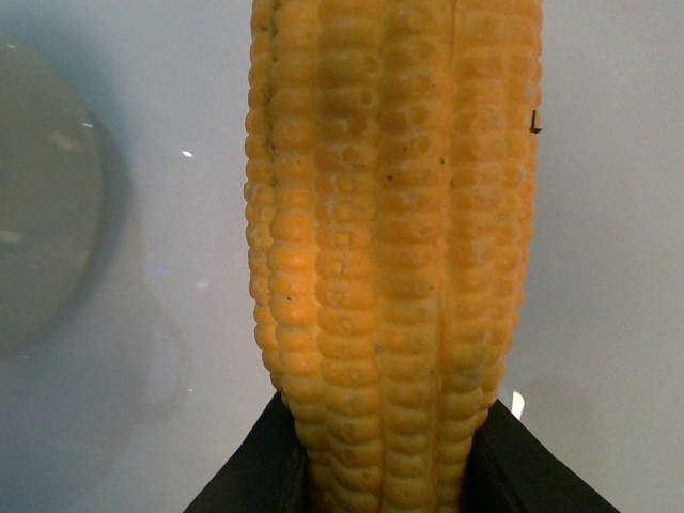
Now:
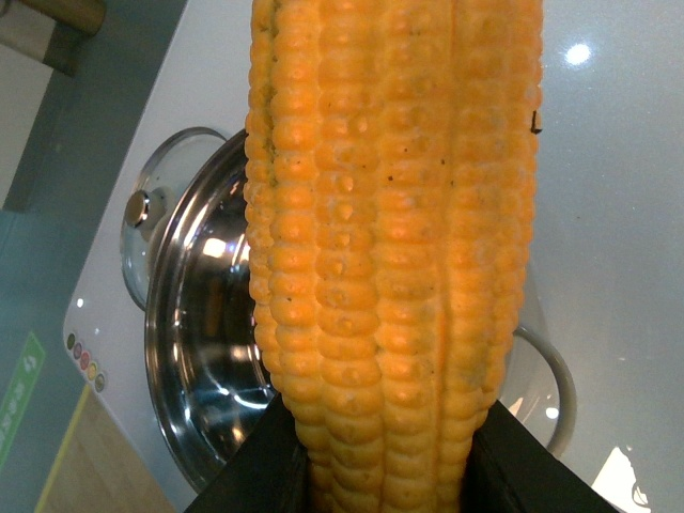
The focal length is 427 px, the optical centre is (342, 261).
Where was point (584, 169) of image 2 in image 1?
[165, 49]
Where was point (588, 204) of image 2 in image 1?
[169, 78]
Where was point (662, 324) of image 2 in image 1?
[218, 167]
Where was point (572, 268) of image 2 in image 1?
[159, 135]
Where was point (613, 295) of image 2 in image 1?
[187, 151]
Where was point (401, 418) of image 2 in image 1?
moved
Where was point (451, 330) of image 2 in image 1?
moved
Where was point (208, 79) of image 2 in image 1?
out of view
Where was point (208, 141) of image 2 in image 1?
out of view
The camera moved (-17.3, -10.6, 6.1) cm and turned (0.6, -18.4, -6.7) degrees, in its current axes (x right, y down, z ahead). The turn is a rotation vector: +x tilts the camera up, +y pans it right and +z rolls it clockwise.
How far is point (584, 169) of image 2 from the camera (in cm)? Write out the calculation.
Match in image 1: (165, 49)
Lens distortion: small
Without the rotation = (165, 49) rotated by (-0.6, 18.4, 6.7) degrees = (335, 58)
Parallax in x = 335 − 584 = -249 px
Pixels from centre = 335 − 342 = -7 px
Depth = (focal length × move right − pixels from centre × move ahead) ÷ parallax = (427 × (-17.3) − (-7) × 6.1) ÷ (-249) = (-7387.1 − (-42.7)) ÷ (-249) = -7344.4 ÷ (-249) = 29.5 cm
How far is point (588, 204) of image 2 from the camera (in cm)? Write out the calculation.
Match in image 1: (169, 78)
Lens distortion: small
Without the rotation = (169, 78) rotated by (-0.6, 18.4, 6.7) degrees = (335, 85)
Parallax in x = 335 − 588 = -253 px
Pixels from centre = 335 − 342 = -7 px
Depth = (focal length × move right − pixels from centre × move ahead) ÷ parallax = (427 × (-17.3) − (-7) × 6.1) ÷ (-253) = (-7387.1 − (-42.7)) ÷ (-253) = -7344.4 ÷ (-253) = 29.0 cm
